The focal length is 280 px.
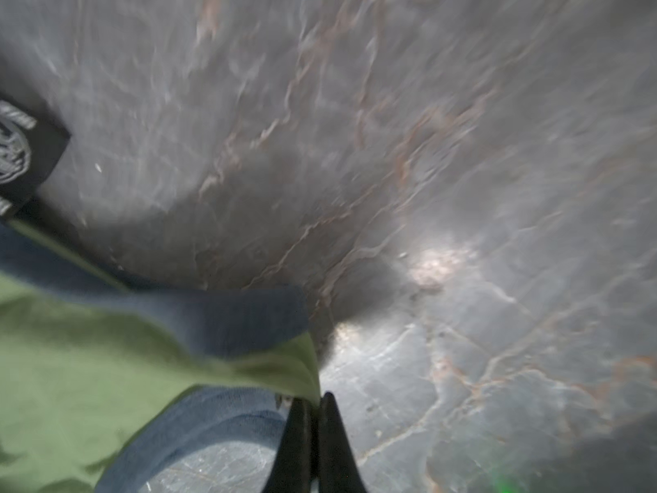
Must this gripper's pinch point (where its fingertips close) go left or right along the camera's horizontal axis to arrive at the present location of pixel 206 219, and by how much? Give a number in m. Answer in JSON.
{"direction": "left", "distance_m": 0.046}

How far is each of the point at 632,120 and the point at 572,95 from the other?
0.82 inches

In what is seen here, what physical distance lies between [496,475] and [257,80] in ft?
0.636

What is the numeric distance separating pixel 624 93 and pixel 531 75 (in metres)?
0.029

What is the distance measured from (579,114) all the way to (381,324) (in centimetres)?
9.6

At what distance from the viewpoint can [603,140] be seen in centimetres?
9.4

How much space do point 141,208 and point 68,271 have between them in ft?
0.155

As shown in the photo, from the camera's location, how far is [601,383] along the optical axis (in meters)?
0.117

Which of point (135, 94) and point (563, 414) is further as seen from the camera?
point (563, 414)

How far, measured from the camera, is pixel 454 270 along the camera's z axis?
110mm

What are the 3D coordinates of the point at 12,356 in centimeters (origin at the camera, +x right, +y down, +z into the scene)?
(-15.8, 5.1, 13.2)

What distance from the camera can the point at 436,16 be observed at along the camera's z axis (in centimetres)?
8.8

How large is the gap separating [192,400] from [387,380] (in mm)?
94

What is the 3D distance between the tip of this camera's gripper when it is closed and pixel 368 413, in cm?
5.1

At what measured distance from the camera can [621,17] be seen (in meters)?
0.085

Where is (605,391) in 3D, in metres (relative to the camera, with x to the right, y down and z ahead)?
(0.114, 0.056, 0.118)

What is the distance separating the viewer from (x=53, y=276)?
0.119 m

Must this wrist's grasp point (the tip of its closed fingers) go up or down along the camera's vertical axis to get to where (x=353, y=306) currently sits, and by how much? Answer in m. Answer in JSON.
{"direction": "up", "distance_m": 0.026}

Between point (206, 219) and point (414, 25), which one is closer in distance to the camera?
point (414, 25)

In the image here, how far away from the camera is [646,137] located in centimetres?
9.3

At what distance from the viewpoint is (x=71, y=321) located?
5.00 inches

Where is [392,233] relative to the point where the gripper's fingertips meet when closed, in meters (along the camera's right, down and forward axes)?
(0.029, -0.055, 0.014)

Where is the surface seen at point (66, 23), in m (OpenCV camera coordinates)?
(-0.095, -0.076, 0.096)

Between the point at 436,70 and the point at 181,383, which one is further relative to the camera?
the point at 181,383

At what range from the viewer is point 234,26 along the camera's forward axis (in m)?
0.093
